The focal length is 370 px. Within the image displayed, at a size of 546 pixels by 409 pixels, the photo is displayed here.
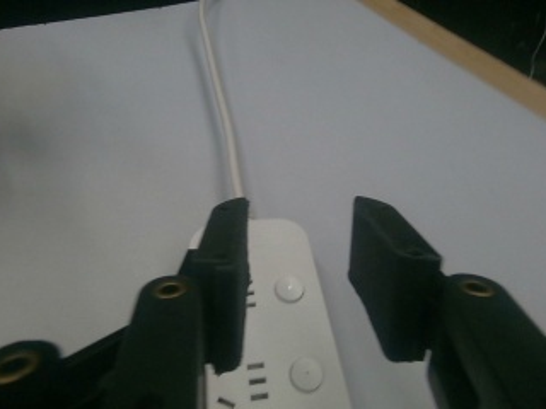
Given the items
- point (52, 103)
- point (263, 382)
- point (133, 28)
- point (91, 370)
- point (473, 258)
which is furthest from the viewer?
point (133, 28)

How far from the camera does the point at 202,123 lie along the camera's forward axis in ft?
1.040

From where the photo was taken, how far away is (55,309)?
0.663ft

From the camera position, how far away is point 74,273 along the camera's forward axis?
0.217 meters

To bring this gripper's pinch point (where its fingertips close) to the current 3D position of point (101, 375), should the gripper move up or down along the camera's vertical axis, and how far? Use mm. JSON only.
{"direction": "down", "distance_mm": 22}

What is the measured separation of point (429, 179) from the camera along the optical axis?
29.8cm

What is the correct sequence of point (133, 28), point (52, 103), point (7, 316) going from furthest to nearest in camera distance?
point (133, 28), point (52, 103), point (7, 316)

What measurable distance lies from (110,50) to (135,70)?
48 mm

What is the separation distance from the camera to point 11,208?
0.791ft

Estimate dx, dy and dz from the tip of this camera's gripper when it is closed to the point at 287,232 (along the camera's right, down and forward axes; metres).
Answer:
(0.003, 0.008, 0.101)

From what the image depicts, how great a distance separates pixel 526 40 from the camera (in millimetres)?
1665

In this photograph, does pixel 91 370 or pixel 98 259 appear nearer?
pixel 91 370

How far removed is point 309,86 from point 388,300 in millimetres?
320

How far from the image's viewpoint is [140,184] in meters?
0.266

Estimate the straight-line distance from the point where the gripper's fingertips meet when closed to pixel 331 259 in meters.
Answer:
0.137

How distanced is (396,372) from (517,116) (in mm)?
292

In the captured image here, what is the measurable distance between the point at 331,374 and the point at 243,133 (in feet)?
0.678

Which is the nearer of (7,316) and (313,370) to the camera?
(313,370)

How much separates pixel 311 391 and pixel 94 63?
352 mm

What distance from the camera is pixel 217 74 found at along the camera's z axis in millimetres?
350

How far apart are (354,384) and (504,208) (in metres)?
0.185

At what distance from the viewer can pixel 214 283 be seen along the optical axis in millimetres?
73

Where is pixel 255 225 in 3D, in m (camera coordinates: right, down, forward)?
(-0.010, 0.012, 0.214)

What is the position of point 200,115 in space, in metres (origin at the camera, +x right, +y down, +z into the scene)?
(-0.064, -0.079, 0.323)

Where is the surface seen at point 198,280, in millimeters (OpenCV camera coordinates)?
(-15, 15, 73)

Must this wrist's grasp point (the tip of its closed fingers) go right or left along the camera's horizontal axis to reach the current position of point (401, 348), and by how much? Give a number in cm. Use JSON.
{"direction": "right", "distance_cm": 2.3}
